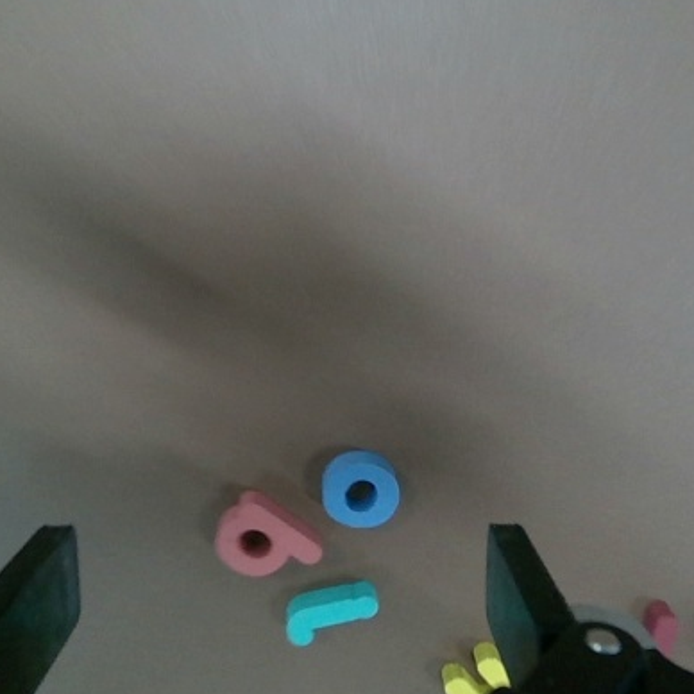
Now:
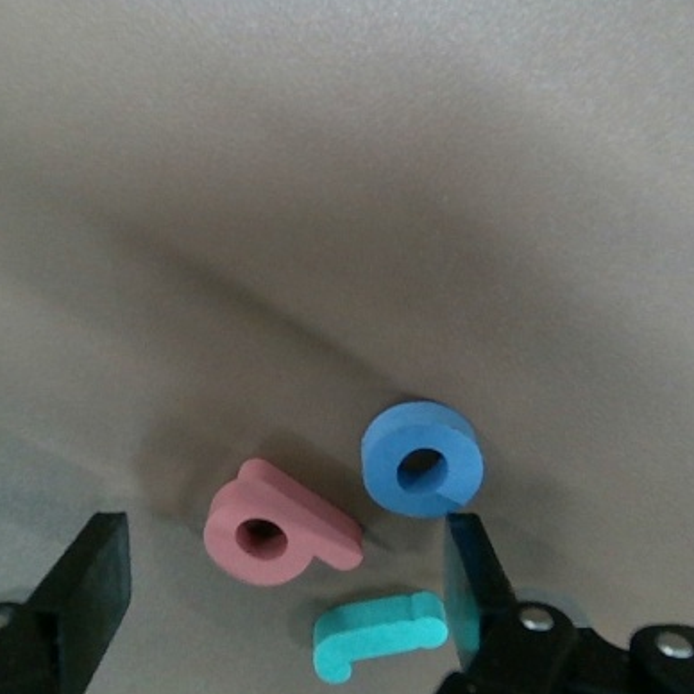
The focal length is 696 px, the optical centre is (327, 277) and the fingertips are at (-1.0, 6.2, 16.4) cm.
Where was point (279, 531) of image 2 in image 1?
[266, 538]
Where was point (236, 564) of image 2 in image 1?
[236, 561]
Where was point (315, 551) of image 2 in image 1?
[290, 552]
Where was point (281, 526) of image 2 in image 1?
[268, 535]
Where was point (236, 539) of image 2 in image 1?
[237, 544]
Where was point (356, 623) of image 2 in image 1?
[316, 602]
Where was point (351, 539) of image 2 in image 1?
[315, 543]
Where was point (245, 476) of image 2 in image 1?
[244, 501]
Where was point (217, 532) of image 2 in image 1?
[223, 540]
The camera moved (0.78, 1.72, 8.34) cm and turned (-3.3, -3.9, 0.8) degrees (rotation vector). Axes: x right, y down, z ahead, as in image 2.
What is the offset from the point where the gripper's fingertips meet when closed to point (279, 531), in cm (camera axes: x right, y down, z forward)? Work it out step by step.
In image 1: (266, 538)
Lens distortion: small
With the camera's turn undone = (266, 538) rotated by (3.3, 3.9, -0.8) degrees = (318, 493)
Parallax in x = 318 - 279 = 39 px
Pixels from centre = 318 - 327 = -9 px
Depth = (focal length · move right - pixels from centre · move ahead) / parallax = (696 · 0.78 - (-9) · 8.34) / 39 = (542.88 - (-75.06)) / 39 = 617.94 / 39 = 15.8 cm
Right of the camera = (x - centre x) · depth / focal length = (279 - 327) · 15.8 / 696 = -1.1 cm
Down from the camera = (y - centre y) · depth / focal length = (531 - 277) · 15.8 / 696 = 5.8 cm
From the fingertips = (right, down, depth) - fingertips = (-1.1, 5.8, 15.8) - (-1.0, 6.2, 16.4) = (-0.1, -0.4, -0.6) cm
Is that point where the fingertips would close? yes
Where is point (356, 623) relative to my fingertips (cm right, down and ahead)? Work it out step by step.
In image 1: (316, 602)
Lens distortion: small
With the camera's turn undone = (316, 602) rotated by (3.3, 3.9, -0.8) degrees = (367, 555)
Parallax in y = 555 - 623 = -68 px
Pixels from centre = 555 - 277 = 278 px
Depth = (focal length · move down - pixels from centre · move ahead) / parallax = (696 · 1.72 - 278 · 8.34) / (-68) = (1197.12 - 2318.52) / (-68) = -1121.4 / (-68) = 16.5 cm
Right of the camera = (x - centre x) · depth / focal length = (356 - 327) · 16.5 / 696 = 0.7 cm
Down from the camera = (y - centre y) · depth / focal length = (623 - 277) · 16.5 / 696 = 8.2 cm
From the fingertips = (right, down, depth) - fingertips = (0.7, 8.2, 16.5) - (-1.0, 6.2, 16.4) = (1.7, 2.0, 0.1) cm
Is that point where the fingertips would close? no
